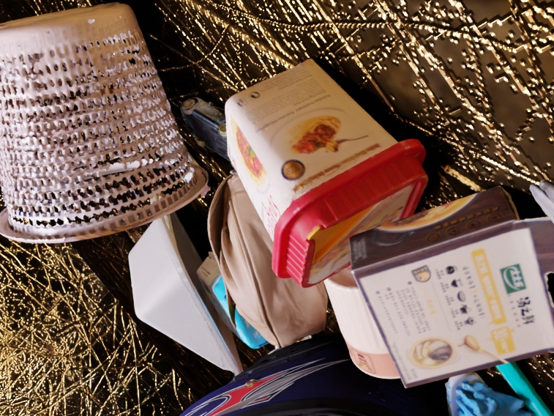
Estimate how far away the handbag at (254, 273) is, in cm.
65.0
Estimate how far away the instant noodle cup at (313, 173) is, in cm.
48.1
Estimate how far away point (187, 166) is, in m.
0.804
